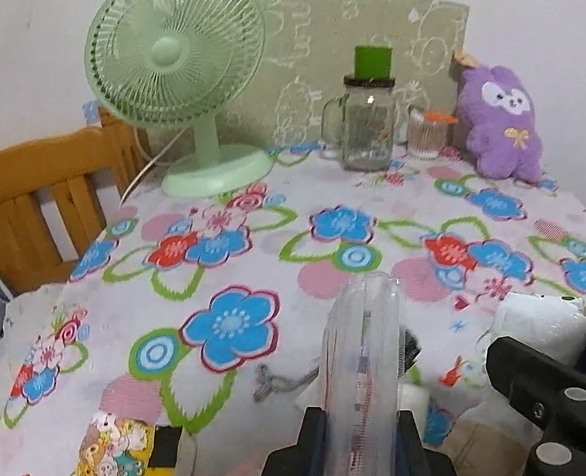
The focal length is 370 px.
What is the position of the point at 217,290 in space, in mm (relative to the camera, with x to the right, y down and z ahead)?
(-69, 45, 334)

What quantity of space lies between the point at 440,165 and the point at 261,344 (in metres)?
0.430

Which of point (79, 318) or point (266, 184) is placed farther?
point (266, 184)

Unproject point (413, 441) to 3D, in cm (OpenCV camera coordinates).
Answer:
(3.2, 5.4, 8.5)

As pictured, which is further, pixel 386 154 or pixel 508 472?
pixel 386 154

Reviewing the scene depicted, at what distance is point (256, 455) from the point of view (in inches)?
7.75

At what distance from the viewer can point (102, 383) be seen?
0.254m

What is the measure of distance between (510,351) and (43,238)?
89.1 centimetres

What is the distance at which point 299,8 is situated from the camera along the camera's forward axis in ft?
1.753

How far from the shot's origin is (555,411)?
0.200ft

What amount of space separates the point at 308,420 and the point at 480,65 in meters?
0.656

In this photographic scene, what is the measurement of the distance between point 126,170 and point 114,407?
0.498 metres

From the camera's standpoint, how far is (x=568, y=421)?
0.055 m

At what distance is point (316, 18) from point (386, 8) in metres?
0.113

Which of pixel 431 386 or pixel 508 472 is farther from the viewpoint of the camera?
pixel 431 386

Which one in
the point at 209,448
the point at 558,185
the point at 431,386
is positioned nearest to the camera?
the point at 209,448

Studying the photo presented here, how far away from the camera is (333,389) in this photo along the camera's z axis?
113 mm

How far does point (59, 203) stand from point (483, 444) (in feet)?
2.666

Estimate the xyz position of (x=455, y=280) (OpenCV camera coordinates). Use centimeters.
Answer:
(14.8, 3.6, 31.8)

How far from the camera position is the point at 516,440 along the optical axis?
0.287ft

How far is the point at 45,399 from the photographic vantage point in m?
0.243

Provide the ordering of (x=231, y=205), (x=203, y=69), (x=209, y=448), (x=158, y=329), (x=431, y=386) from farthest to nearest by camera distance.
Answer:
(x=231, y=205) > (x=203, y=69) > (x=158, y=329) > (x=431, y=386) > (x=209, y=448)

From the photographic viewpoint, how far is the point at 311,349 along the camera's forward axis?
265 mm
